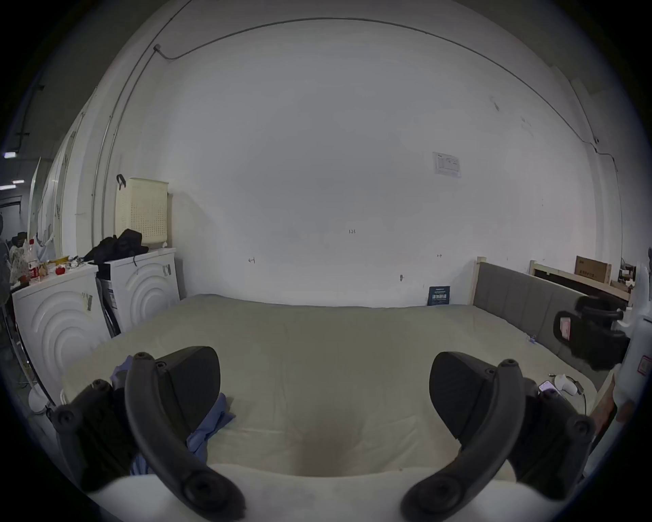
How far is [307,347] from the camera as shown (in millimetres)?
712

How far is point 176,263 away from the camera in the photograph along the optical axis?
1.239m

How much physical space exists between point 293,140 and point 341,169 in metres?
0.370

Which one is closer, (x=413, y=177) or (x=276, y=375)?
(x=276, y=375)

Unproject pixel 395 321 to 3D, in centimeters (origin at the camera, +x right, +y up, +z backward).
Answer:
(36.4, -31.7, -94.9)

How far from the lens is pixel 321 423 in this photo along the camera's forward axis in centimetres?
36.7

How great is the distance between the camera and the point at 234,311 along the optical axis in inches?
39.15

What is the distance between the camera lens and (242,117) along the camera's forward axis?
1031 mm

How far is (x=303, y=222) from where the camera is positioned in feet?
3.782

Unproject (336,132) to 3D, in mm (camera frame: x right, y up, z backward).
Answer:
(64, 824, -1046)

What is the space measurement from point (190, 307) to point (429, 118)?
2.018 meters

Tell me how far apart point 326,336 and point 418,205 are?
0.957 m

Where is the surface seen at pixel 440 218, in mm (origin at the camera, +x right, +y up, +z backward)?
(764, 290, -1120)

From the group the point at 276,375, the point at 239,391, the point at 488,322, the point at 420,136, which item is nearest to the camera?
the point at 239,391

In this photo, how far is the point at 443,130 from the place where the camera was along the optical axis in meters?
1.007

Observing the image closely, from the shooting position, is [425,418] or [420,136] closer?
[425,418]

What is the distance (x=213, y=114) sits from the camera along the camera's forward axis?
102.2cm

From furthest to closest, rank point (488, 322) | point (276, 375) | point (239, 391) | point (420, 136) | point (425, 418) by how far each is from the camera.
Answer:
1. point (420, 136)
2. point (488, 322)
3. point (276, 375)
4. point (239, 391)
5. point (425, 418)

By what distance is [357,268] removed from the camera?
46.78 inches

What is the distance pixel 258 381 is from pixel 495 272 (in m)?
1.356

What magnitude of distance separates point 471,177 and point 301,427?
1.665 metres

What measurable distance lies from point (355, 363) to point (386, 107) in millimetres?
1496

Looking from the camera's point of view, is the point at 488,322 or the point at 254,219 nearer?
the point at 488,322
